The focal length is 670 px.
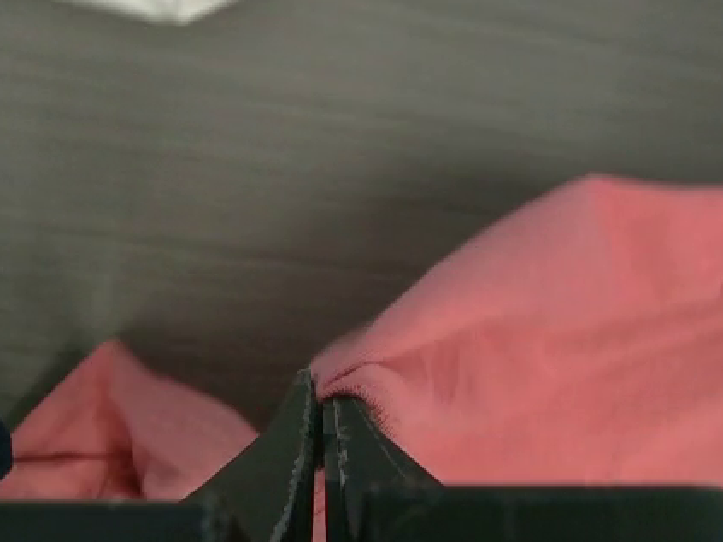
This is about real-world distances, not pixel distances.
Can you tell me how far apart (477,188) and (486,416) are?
0.568ft

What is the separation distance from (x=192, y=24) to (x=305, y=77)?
67mm

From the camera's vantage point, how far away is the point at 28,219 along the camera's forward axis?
34.9cm

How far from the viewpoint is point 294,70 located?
38.0cm

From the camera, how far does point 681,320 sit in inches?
11.91

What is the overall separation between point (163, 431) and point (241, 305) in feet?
0.298

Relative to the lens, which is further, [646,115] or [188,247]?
[646,115]

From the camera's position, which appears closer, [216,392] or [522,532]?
[522,532]

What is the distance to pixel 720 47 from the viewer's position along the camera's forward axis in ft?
1.458

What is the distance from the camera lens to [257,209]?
0.378 m

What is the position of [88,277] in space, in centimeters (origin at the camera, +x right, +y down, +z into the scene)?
(-14.8, 0.4, 35.8)

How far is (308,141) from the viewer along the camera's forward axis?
38.3cm

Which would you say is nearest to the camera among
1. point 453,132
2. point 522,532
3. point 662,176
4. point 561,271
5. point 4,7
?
point 522,532

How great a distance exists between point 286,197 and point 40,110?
0.449 feet

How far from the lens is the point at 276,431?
0.107 meters

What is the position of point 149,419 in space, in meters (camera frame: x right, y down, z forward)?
(-0.102, 0.072, 0.317)

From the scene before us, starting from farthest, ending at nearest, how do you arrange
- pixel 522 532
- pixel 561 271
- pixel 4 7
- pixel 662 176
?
pixel 662 176 → pixel 4 7 → pixel 561 271 → pixel 522 532

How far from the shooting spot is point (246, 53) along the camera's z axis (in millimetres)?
373

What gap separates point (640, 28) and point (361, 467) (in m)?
0.420

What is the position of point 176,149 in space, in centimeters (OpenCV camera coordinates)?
(-10.1, -6.6, 36.6)

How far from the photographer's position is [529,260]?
0.284 meters

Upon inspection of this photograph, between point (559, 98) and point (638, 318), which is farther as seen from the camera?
point (559, 98)

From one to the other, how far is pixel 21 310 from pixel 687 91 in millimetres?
423
